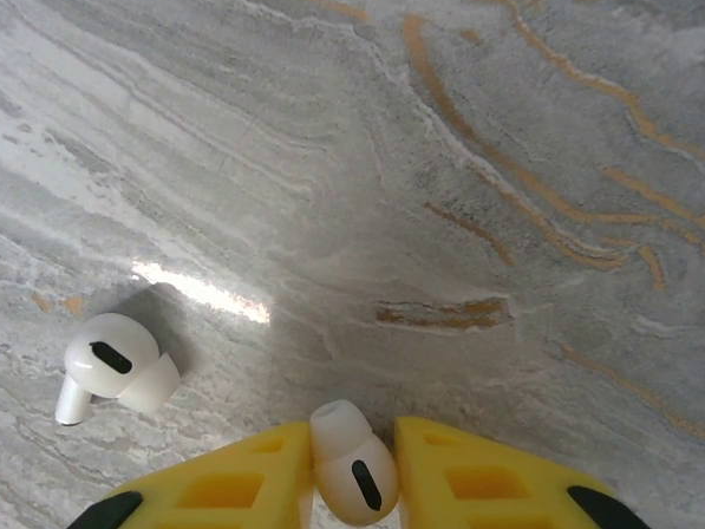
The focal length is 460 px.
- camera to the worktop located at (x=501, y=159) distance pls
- 7.6 cm
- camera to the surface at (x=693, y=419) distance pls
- 8.3 cm
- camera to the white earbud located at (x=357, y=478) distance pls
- 8.2 cm
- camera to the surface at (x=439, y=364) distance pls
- 8.8 cm
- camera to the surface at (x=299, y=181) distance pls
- 8.2 cm
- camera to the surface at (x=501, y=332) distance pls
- 8.4 cm
